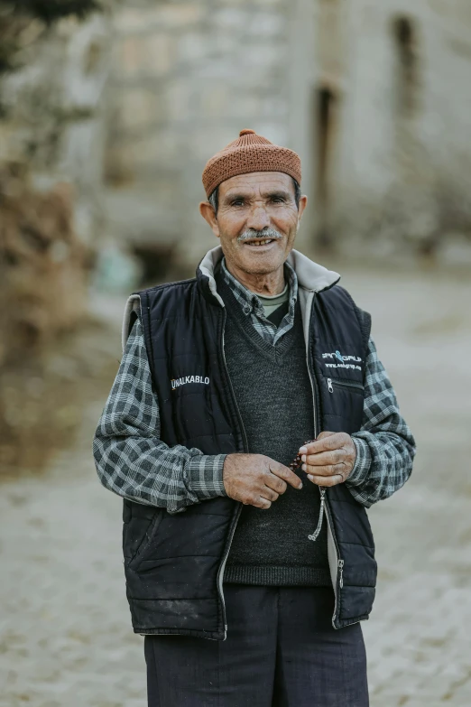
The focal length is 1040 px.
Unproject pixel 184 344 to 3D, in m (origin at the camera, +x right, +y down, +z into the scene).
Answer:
(-0.12, -0.02, 2.46)

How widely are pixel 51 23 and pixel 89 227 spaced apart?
4.80m

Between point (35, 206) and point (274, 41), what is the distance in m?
5.32

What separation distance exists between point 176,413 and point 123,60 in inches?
491

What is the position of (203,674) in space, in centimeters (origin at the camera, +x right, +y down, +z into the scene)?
(-7, 73, 237)

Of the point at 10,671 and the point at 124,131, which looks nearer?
the point at 10,671

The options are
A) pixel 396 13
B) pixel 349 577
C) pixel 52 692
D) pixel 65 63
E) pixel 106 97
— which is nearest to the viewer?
pixel 349 577

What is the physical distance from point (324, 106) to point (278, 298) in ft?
54.1

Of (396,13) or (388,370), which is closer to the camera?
(388,370)

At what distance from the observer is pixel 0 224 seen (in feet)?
29.7

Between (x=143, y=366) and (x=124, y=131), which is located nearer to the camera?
(x=143, y=366)

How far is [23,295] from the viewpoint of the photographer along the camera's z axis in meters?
9.27

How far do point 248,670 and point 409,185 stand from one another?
16.2m

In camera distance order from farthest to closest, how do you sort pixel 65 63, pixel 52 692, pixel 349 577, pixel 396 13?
1. pixel 396 13
2. pixel 65 63
3. pixel 52 692
4. pixel 349 577

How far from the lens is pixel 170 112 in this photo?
14062 mm

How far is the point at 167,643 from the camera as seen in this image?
2.40 meters

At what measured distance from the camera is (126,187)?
14.4 m

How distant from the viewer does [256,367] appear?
248 centimetres

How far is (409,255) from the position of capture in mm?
17562

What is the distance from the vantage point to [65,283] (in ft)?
32.1

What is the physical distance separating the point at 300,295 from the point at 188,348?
0.35m

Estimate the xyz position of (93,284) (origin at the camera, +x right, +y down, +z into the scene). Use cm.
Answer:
(-166, -80, 1224)

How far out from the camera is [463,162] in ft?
59.1
